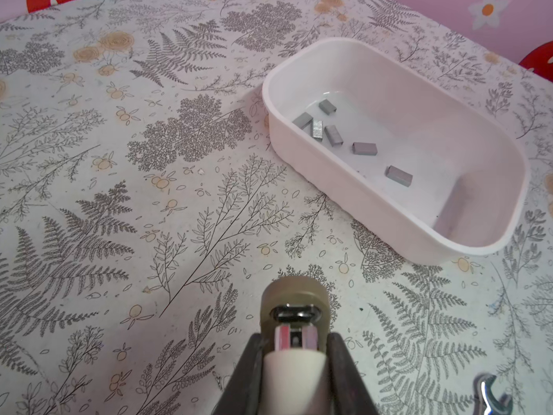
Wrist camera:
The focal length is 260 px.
Q1. Measure longest side of the white tray at (445, 218). (Unit: cm)
A1. 24.6 centimetres

Q2. Let me know the depth of the white tray at (445, 218). (Unit: cm)
A2. 28.0 centimetres

